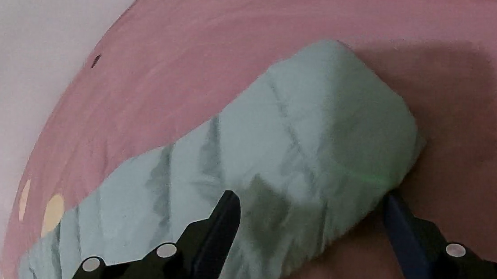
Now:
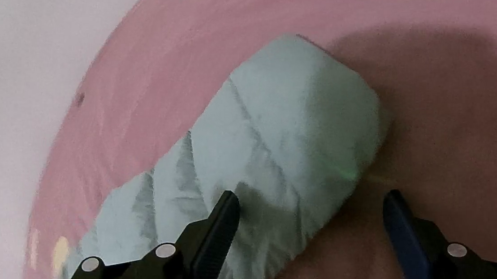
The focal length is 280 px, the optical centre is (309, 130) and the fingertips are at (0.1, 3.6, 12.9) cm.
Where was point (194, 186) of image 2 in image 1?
[217, 173]
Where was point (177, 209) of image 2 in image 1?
[196, 192]
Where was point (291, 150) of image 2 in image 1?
[325, 155]
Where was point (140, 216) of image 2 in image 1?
[153, 192]
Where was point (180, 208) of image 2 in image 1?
[200, 193]
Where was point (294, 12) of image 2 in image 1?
[334, 15]
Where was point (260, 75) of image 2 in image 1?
[302, 75]
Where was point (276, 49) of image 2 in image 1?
[322, 52]
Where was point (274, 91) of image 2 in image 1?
[315, 94]
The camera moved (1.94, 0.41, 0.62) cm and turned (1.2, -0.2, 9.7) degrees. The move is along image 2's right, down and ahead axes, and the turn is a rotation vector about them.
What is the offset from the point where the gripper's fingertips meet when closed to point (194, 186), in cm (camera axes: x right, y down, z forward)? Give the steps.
In image 1: (217, 173)
Lens distortion: too large to triangulate
Depth by eye: about 15.4 cm
Right of the camera: about -6.9 cm
Down from the camera: about 3.4 cm
Offset = (right, down, depth) - fingertips = (-6.9, 3.4, 15.4) - (0.1, 3.6, 12.9) = (-7.0, -0.2, 2.5) cm
Between the fingers? no
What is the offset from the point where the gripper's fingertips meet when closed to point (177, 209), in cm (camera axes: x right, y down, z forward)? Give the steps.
In image 1: (196, 192)
Lens distortion: too large to triangulate
Depth by eye: about 15.4 cm
Right of the camera: about -8.1 cm
Down from the camera: about 4.9 cm
Offset = (right, down, depth) - fingertips = (-8.1, 4.9, 15.4) - (0.1, 3.6, 12.9) = (-8.2, 1.3, 2.5) cm
Between the fingers? no
